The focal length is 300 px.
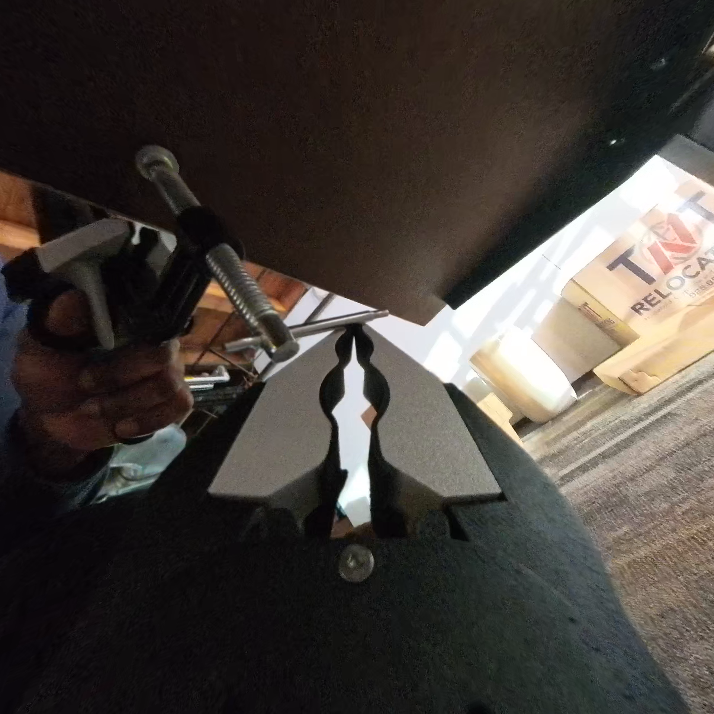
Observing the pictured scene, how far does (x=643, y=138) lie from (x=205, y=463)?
71.1 cm

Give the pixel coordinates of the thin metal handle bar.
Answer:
(332, 325)

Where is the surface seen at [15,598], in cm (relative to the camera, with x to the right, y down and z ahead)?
(-24.0, 17.0, 21.0)

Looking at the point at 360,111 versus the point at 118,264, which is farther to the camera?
the point at 360,111

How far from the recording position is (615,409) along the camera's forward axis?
1.650 meters

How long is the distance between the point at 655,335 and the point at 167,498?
2.681m

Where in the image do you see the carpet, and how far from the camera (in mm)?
(637, 444), 1143 mm

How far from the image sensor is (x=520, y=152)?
36.1 centimetres

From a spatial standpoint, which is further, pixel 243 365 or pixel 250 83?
pixel 243 365

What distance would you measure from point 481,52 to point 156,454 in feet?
14.872

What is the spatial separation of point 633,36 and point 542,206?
0.231 meters

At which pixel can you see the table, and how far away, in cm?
(348, 135), 20.7 cm

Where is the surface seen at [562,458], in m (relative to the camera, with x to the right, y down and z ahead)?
(1.064, 0.526, 1.549)

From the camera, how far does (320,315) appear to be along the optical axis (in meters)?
4.287

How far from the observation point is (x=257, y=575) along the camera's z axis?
4.9 cm

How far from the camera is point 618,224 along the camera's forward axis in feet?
9.134

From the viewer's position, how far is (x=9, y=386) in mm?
341

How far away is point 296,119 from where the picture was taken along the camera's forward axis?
0.583ft

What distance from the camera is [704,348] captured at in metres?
1.464

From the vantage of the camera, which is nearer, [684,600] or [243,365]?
[684,600]
